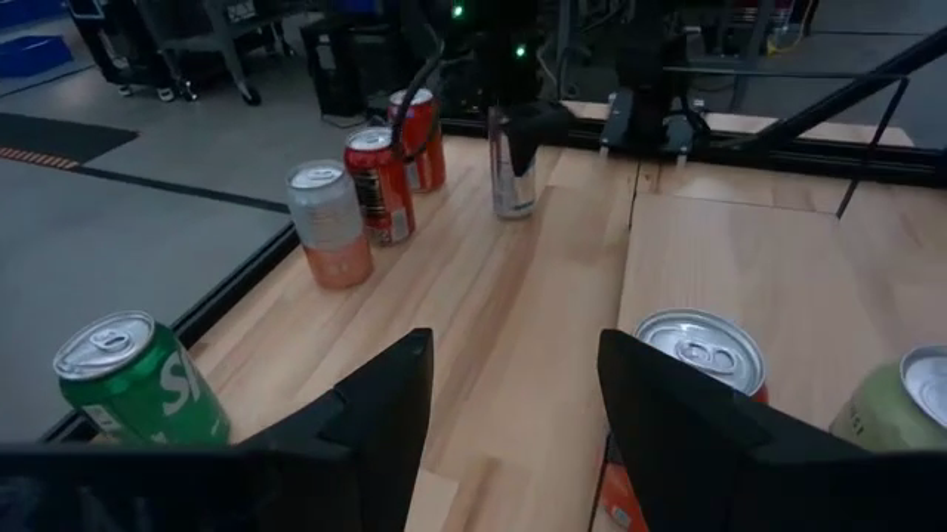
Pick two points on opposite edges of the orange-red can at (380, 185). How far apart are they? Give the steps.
Real size ≈ 12.7 cm
Opposite edges: (362, 131), (400, 241)
Apparent size = √((400 - 362)² + (241 - 131)²) = 116 px
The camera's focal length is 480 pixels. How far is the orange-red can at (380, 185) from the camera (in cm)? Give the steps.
Distance from the camera = focal length · real size / apparent size = 480 · 12.7 / 116 = 52.6 cm
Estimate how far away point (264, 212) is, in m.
2.203
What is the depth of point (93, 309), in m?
1.746
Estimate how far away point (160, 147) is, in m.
2.823
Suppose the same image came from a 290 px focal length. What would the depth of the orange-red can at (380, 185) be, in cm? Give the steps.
Distance from the camera = focal length · real size / apparent size = 290 · 12.7 / 116 = 31.8 cm
